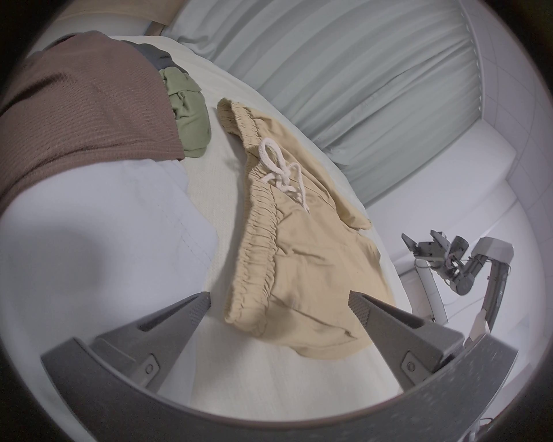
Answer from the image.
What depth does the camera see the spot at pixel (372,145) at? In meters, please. 1.215 m
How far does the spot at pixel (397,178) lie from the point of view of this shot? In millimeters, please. 1596 mm
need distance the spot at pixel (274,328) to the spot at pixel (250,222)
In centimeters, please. 8.3 cm
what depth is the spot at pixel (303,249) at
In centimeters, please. 14.2 cm
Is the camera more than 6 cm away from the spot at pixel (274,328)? yes
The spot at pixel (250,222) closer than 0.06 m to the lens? no
